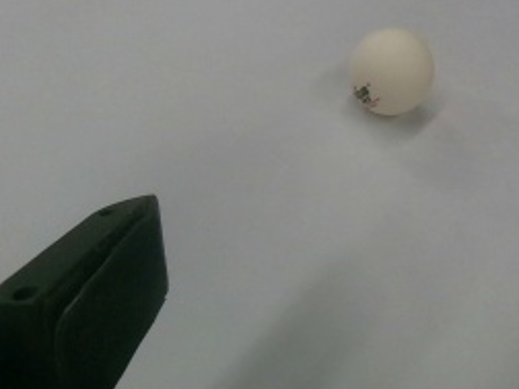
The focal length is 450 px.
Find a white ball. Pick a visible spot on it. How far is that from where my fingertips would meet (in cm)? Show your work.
Where the fingertips would meet: at (362, 211), depth: about 11.2 cm
White ball: at (392, 58), depth: about 19.3 cm
Forward = object depth - fingertip depth = 19.3 - 11.2 = 8.1 cm
Right of the fingertips: about 2.1 cm
Down from the fingertips: about -6.1 cm
Straight-line distance = sqrt(forward^2 + right^2 + down^2) = sqrt(8.1^2 + 2.1^2 + (-6.1)^2) = 10.4 cm
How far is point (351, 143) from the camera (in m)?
0.21
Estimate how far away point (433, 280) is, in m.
0.17
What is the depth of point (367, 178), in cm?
19.5
